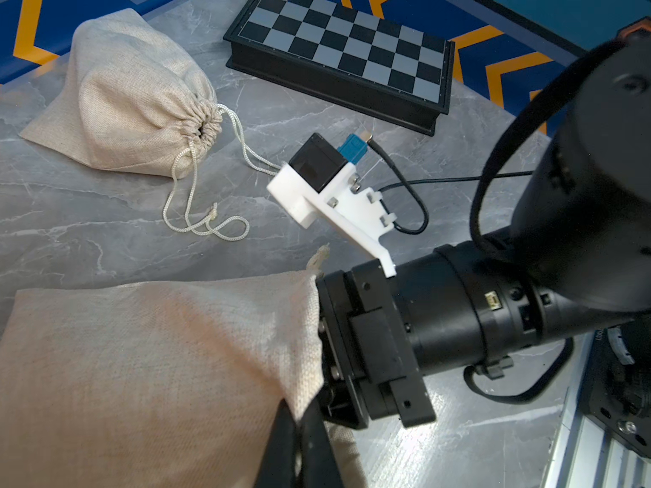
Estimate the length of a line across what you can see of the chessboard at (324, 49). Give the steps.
Real size ≈ 31.7 cm
Opposite edges: (235, 19), (449, 91)
Size in pixels = √((449 − 235)² + (91 − 19)²) = 226 px
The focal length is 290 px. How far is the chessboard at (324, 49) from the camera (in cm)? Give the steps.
Depth = focal length × real size ÷ size in pixels = 290 × 31.7 ÷ 226 = 40.7 cm
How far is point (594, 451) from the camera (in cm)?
27.2
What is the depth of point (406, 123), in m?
0.410
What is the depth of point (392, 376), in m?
0.116
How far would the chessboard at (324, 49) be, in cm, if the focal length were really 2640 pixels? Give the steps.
Depth = focal length × real size ÷ size in pixels = 2640 × 31.7 ÷ 226 = 370.3 cm
